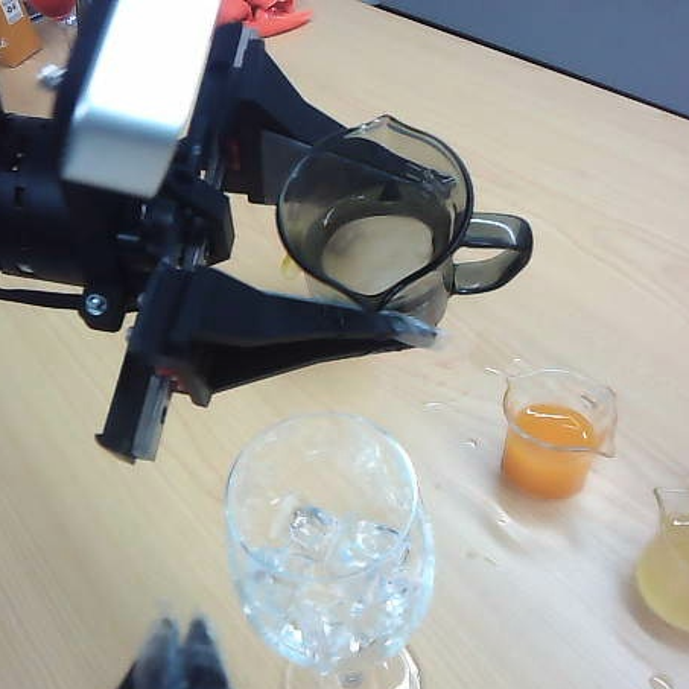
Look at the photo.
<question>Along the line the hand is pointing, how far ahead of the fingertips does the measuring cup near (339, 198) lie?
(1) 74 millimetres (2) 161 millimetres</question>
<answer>2</answer>
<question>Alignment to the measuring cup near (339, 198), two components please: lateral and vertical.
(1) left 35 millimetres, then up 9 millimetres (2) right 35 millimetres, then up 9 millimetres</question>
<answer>2</answer>
